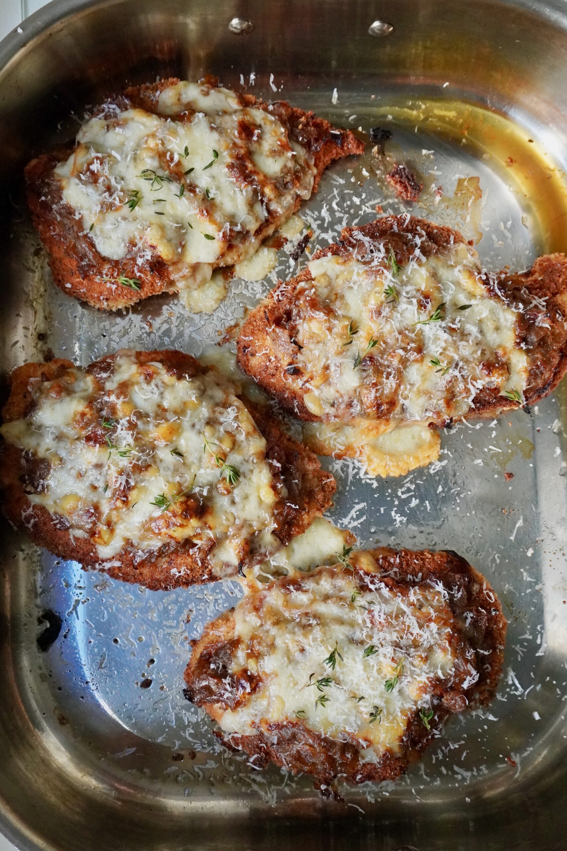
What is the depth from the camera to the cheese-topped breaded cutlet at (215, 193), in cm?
41.8
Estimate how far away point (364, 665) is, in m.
0.40
